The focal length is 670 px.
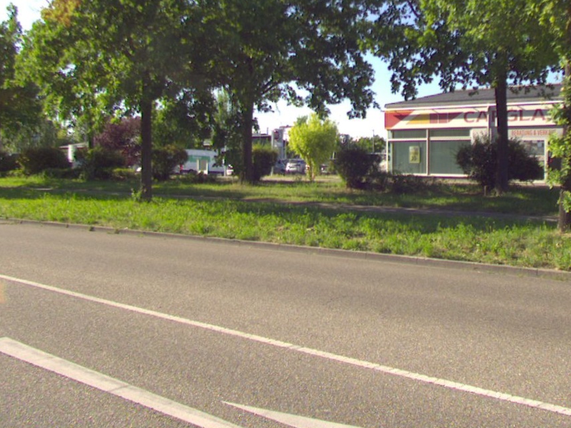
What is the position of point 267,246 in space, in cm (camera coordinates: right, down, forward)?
(-35, 61, 1320)

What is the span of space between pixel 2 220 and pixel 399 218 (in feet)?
36.9

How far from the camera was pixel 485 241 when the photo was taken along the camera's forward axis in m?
11.7

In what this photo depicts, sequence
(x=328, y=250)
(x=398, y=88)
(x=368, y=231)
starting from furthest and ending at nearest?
(x=398, y=88)
(x=368, y=231)
(x=328, y=250)

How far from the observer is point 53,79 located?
64.2 feet

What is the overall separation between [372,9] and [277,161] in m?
8.07

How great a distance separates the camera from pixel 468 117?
33.5 meters

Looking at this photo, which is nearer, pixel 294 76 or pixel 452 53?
pixel 452 53

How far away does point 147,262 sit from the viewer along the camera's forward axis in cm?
1111

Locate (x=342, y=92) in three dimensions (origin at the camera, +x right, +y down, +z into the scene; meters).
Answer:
(2.27, -4.63, 25.77)

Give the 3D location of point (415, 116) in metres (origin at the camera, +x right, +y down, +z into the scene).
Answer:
(7.03, -5.13, 35.60)

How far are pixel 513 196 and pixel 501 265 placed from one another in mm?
11213

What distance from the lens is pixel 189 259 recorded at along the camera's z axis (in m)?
11.6

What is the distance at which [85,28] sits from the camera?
1625 centimetres

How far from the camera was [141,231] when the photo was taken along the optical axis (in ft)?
51.7

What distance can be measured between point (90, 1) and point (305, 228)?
26.4 ft

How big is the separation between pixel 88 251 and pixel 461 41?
38.4ft

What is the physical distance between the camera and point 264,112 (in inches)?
722

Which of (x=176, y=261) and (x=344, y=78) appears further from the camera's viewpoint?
(x=344, y=78)

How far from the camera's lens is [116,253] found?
1238 cm

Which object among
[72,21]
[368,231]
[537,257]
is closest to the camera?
[537,257]

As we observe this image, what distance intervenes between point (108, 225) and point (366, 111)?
51.7 feet

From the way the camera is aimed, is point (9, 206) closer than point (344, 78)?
Yes
